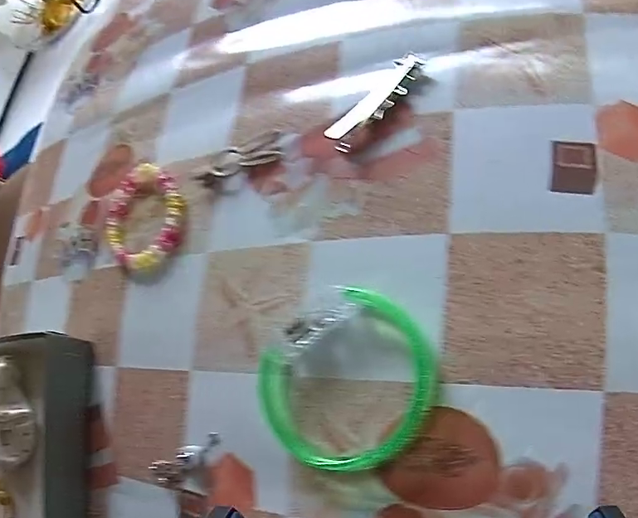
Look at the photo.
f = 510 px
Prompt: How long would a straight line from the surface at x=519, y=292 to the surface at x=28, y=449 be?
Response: ~34 cm.

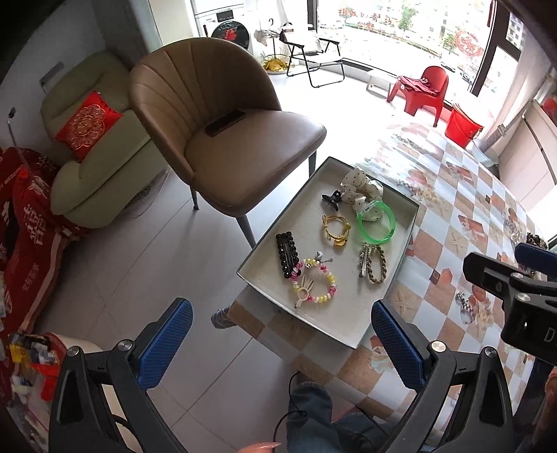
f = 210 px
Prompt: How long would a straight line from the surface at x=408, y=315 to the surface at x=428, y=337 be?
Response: ~6 cm.

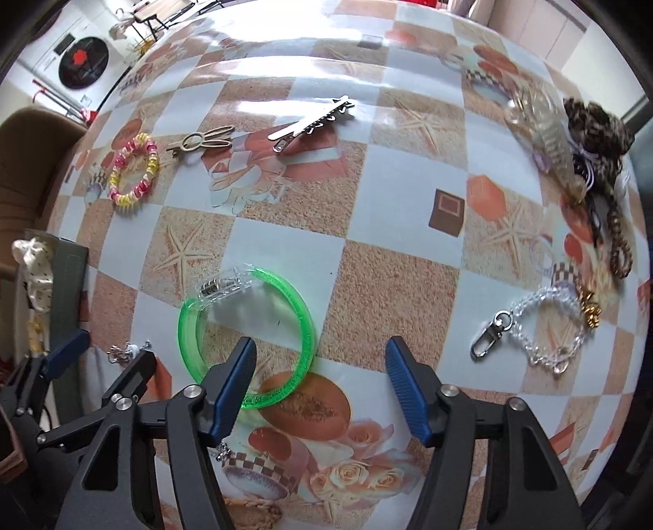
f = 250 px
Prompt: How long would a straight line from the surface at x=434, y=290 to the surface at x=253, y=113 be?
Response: ~17 cm.

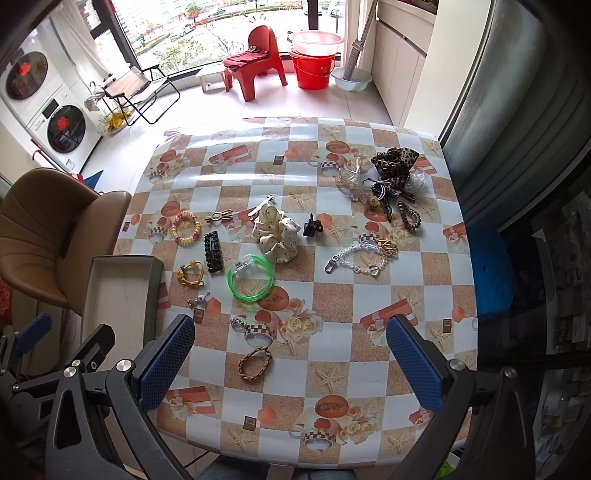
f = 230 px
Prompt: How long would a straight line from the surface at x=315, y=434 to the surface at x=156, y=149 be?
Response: ~77 cm.

